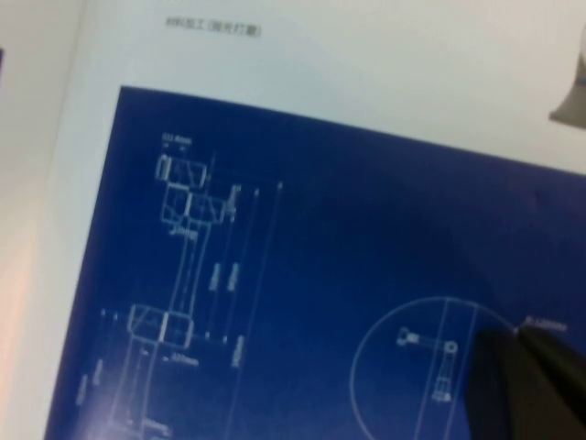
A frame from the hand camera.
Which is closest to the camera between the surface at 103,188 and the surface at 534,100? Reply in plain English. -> The surface at 534,100 is closer.
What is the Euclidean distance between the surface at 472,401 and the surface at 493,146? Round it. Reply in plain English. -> Just about 5 cm.
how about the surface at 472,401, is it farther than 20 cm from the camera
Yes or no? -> No
